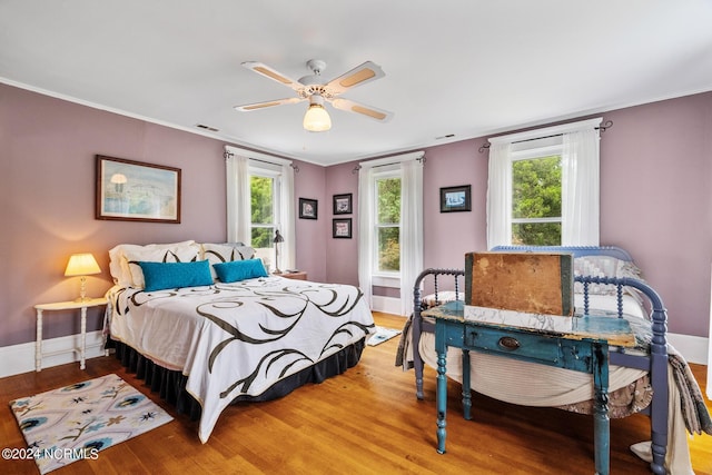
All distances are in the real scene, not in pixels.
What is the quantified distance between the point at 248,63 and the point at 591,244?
140 inches

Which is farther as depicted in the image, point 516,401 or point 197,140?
point 197,140

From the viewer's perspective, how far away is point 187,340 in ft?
6.98

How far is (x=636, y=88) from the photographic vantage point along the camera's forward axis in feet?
9.77

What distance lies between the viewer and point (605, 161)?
347cm

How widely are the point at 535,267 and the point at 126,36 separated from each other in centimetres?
281

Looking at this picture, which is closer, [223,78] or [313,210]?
[223,78]

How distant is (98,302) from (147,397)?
3.98 feet

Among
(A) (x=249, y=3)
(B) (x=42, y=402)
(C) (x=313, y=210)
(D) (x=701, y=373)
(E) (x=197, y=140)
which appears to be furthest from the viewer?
(C) (x=313, y=210)

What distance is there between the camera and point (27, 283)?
2951 millimetres

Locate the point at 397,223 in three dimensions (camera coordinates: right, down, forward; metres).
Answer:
(0.65, -0.22, 5.20)

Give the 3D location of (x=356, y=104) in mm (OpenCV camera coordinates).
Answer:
(4, -1005, 2529)

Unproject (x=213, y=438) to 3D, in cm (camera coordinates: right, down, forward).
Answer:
(-84, 118, 197)

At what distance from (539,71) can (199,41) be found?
2528 millimetres

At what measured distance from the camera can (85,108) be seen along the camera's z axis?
10.7 ft

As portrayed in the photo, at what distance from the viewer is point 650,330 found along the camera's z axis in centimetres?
184

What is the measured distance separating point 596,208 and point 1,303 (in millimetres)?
5559

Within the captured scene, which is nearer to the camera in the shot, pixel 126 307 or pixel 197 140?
pixel 126 307

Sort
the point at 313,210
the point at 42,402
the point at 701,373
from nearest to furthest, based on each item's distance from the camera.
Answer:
the point at 42,402, the point at 701,373, the point at 313,210

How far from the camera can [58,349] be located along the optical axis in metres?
3.10

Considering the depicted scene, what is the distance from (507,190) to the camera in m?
4.03

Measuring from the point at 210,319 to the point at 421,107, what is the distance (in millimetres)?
2745

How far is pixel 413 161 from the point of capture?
487 centimetres
